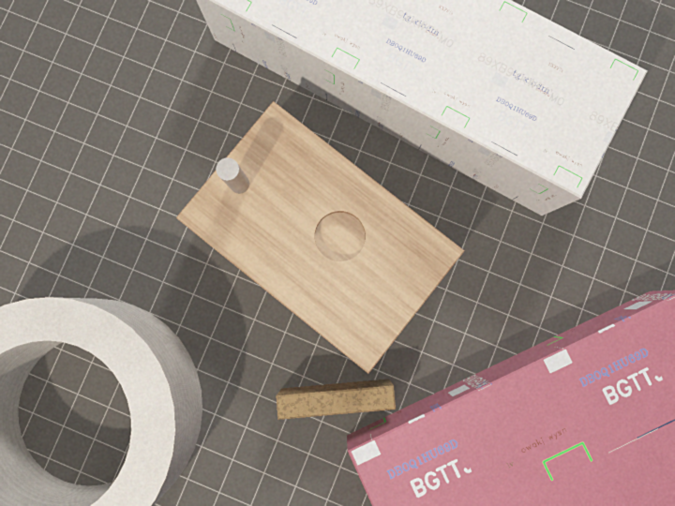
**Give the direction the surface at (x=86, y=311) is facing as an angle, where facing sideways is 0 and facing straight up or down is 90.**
90°

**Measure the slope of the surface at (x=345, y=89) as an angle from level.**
90°

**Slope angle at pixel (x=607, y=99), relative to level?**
0°

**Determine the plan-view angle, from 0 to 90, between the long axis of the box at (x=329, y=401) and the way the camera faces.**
86°

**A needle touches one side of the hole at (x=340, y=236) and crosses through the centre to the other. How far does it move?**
2 cm

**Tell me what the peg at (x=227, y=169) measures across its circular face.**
1 cm

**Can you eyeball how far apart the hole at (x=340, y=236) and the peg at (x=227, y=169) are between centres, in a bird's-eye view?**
5 cm

